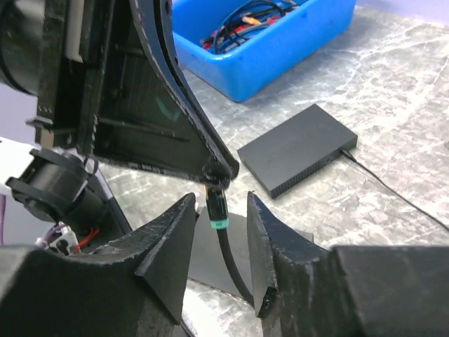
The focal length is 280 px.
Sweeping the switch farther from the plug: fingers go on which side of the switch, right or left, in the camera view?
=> Left.
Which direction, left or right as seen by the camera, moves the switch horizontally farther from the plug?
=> Right.
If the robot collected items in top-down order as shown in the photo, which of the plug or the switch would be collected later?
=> The plug.
